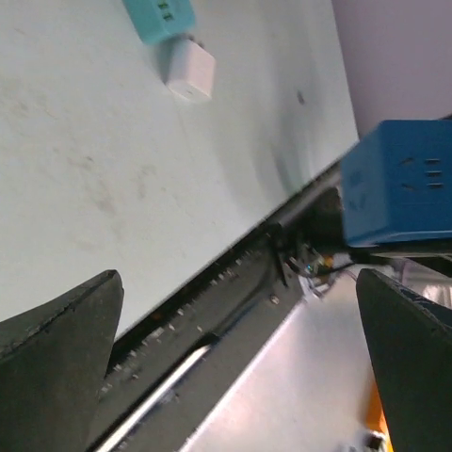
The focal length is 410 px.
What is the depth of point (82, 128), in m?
0.320
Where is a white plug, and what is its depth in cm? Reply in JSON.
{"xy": [190, 77], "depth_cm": 37.6}
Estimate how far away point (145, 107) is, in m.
0.369
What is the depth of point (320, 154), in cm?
64.0
